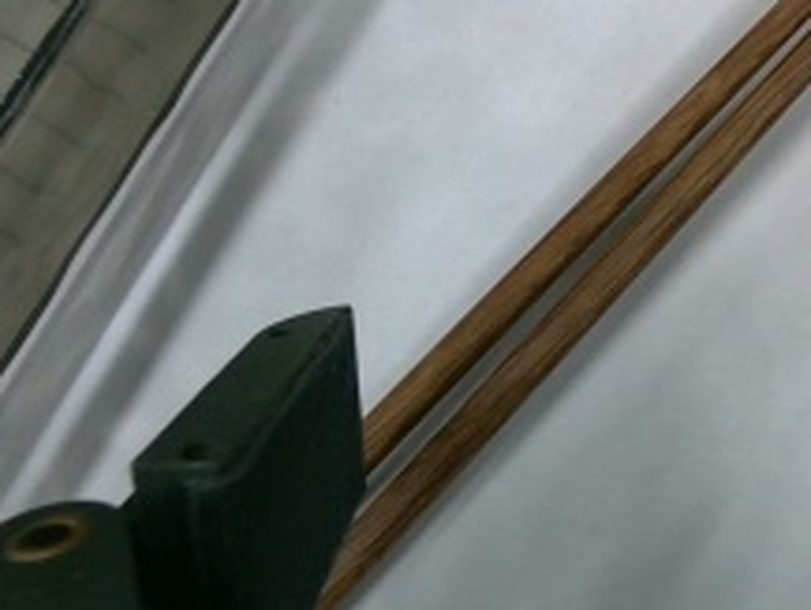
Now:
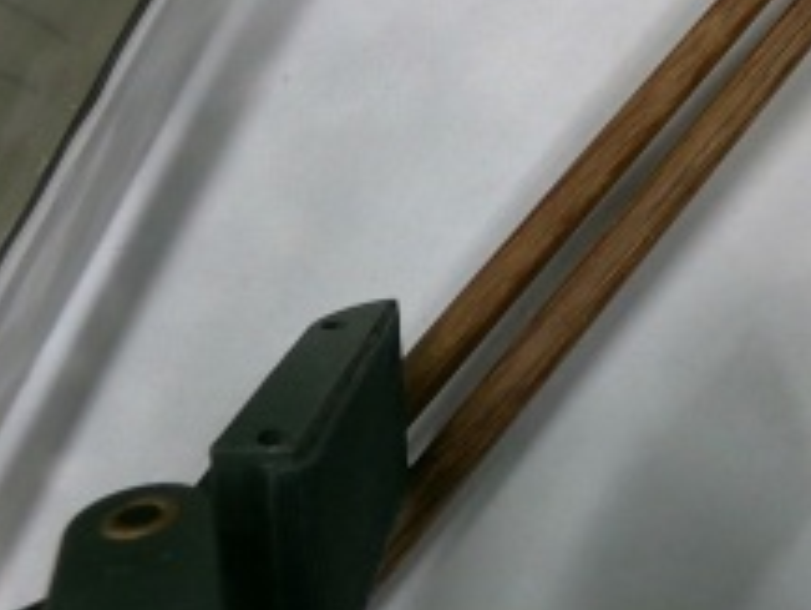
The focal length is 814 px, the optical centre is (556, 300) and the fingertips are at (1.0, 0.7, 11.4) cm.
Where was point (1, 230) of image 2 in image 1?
[83, 218]
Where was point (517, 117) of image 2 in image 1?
[537, 148]
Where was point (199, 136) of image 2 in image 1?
[259, 145]
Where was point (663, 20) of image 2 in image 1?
[669, 73]
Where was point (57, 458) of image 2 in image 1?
[119, 418]
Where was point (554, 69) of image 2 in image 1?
[572, 108]
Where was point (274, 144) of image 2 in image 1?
[324, 156]
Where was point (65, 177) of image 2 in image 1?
[140, 174]
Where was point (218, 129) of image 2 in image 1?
[276, 140]
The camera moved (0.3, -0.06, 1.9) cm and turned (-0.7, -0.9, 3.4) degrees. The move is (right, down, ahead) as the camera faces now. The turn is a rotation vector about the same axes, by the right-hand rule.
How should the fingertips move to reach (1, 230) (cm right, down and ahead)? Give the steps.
Same point in image 1: (83, 218)
Lens distortion: small
With the camera's turn undone = (83, 218) rotated by (0.7, 0.9, -3.4) degrees = (95, 236)
Shift in x = 95 - 1 = 94 px
Pixels from centre = 95 - 556 = -461 px
Depth = (focal length · move right - pixels from centre · move ahead) / shift = (814 · 0.3 - (-461) · 1.9) / 94 = (244.2 - (-875.9)) / 94 = 1120.1 / 94 = 11.9 cm
Right of the camera = (x - centre x) · depth / focal length = (1 - 556) · 11.9 / 814 = -8.1 cm
Down from the camera = (y - centre y) · depth / focal length = (230 - 300) · 11.9 / 814 = -1.0 cm
From the fingertips = (right, down, depth) - fingertips = (-8.1, -1.0, 11.9) - (1.0, 0.7, 11.4) = (-9.1, -1.7, 0.5) cm
Is that point where the fingertips would close? no
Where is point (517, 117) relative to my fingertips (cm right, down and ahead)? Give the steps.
Same point in image 1: (537, 148)
Lens distortion: small
With the camera's turn undone = (537, 148) rotated by (0.7, 0.9, -3.4) degrees = (540, 139)
Shift in x = 540 - 517 = 23 px
Pixels from centre = 540 - 556 = -16 px
Depth = (focal length · move right - pixels from centre · move ahead) / shift = (814 · 0.3 - (-16) · 1.9) / 23 = (244.2 - (-30.4)) / 23 = 274.6 / 23 = 11.9 cm
Right of the camera = (x - centre x) · depth / focal length = (517 - 556) · 11.9 / 814 = -0.6 cm
Down from the camera = (y - centre y) · depth / focal length = (117 - 300) · 11.9 / 814 = -2.7 cm
From the fingertips = (right, down, depth) - fingertips = (-0.6, -2.7, 11.9) - (1.0, 0.7, 11.4) = (-1.6, -3.4, 0.5) cm
Is that point where the fingertips would close? no
